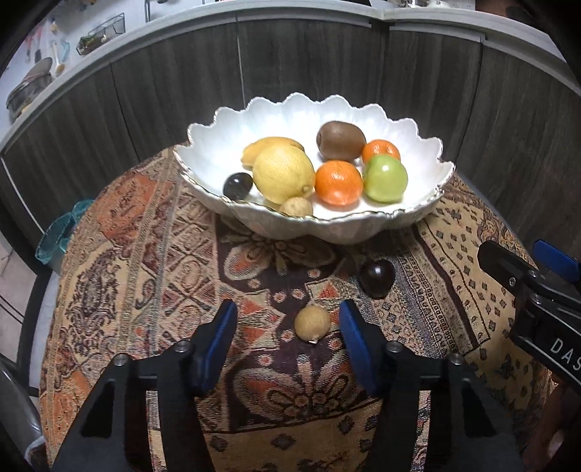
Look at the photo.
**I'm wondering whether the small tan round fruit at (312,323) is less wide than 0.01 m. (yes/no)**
No

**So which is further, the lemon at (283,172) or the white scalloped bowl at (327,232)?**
The lemon

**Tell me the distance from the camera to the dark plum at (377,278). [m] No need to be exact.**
About 0.14 m

